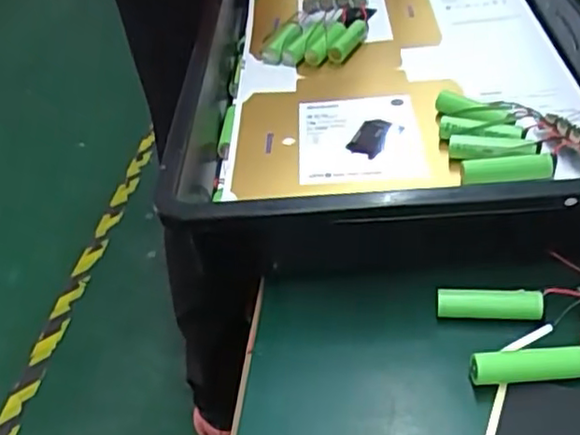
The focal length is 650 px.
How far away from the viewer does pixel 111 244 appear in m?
1.774

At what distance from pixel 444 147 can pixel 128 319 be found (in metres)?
1.198

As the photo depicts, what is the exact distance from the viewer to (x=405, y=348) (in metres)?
0.401

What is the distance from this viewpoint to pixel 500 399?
0.361 meters

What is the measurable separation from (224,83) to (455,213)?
35.7 cm

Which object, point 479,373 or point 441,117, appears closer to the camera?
point 479,373

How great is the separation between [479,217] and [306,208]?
0.107 m

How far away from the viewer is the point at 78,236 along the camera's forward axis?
6.155 ft

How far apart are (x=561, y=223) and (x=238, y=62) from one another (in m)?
0.389

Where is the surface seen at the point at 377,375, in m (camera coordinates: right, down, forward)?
(0.054, 0.097, 0.390)

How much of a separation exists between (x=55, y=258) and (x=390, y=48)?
1.374 metres

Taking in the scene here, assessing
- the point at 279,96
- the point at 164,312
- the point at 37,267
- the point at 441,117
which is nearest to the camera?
the point at 441,117

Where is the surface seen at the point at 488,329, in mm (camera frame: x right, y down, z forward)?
(125, 71, 398)

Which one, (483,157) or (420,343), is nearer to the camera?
(420,343)

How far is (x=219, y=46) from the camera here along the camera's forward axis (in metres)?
0.729

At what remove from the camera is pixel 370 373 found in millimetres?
393

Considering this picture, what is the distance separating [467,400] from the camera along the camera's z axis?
14.32 inches

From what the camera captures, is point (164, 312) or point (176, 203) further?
point (164, 312)

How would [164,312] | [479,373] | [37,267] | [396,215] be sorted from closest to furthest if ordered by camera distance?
1. [479,373]
2. [396,215]
3. [164,312]
4. [37,267]

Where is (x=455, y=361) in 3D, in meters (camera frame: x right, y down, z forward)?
(0.100, 0.088, 0.385)

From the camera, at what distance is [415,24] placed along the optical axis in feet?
2.458

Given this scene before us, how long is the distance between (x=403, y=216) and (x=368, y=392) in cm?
11.0

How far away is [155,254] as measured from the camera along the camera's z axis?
66.69 inches
